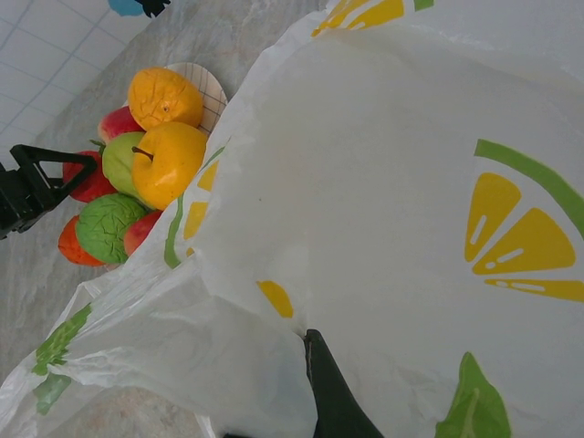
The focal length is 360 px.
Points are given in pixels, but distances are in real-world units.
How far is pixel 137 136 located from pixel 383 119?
0.793ft

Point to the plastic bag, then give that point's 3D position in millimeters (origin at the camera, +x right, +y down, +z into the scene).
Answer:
(365,182), at (46, -24, 234)

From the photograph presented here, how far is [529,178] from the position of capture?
20.2cm

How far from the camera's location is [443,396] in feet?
0.658

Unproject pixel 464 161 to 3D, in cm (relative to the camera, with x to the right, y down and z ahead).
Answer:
(10.3, -3.6, 21.7)

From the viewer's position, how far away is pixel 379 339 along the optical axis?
0.703 ft

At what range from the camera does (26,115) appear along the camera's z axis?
0.628 metres

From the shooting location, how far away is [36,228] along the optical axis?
22.98 inches

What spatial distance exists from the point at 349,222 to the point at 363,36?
0.117 meters

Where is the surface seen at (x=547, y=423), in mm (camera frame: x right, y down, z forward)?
(132, 107, 185)

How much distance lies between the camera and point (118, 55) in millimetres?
556

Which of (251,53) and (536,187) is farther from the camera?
(251,53)

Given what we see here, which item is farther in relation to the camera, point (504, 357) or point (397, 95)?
point (397, 95)

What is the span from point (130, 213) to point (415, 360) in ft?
0.936

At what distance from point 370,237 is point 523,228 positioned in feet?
0.285

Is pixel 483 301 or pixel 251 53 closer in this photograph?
pixel 483 301

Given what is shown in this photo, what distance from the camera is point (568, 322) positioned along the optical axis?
0.602 ft

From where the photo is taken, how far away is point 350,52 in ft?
0.735
